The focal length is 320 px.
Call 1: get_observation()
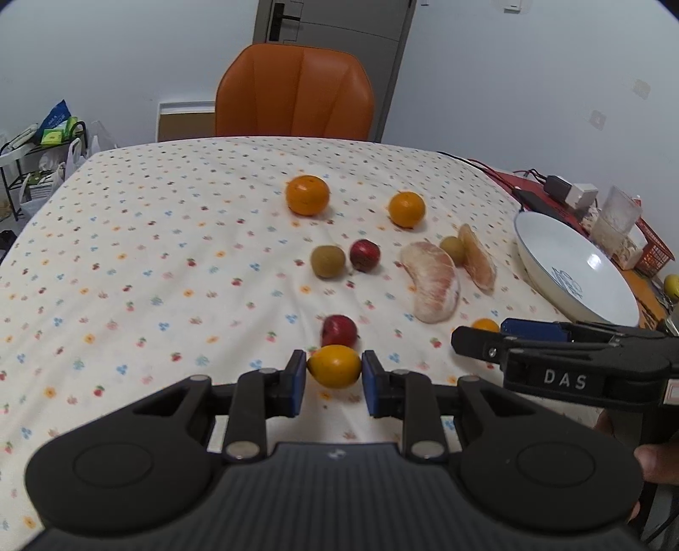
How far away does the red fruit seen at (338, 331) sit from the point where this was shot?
188 mm
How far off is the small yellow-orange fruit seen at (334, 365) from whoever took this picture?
146 mm
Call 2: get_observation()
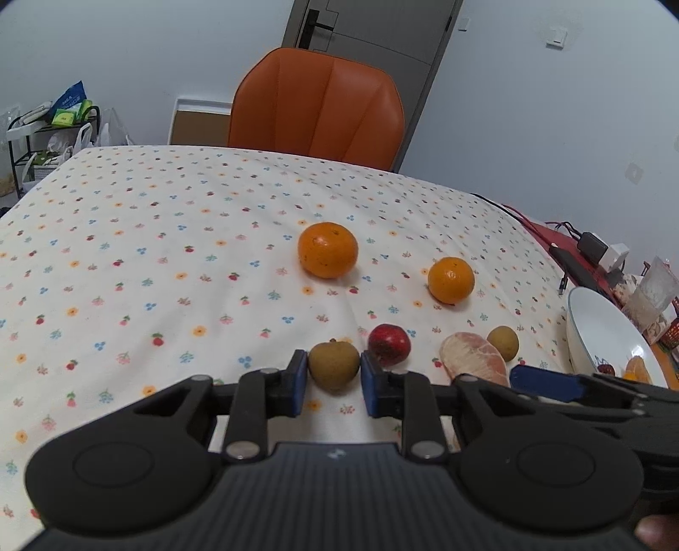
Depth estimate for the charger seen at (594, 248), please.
488 mm
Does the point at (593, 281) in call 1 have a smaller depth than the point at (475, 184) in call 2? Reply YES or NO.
YES
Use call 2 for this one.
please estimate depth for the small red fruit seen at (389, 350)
178 mm
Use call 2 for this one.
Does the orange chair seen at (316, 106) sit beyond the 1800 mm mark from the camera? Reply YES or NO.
NO
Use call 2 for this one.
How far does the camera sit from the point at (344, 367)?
147 mm
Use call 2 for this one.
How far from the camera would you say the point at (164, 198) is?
263 mm
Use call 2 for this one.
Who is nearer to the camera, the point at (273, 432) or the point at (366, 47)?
the point at (273, 432)
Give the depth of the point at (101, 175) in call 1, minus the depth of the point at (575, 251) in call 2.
-206 mm
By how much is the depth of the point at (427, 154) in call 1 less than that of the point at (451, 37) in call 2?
765 mm
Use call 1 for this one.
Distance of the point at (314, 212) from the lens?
305 mm
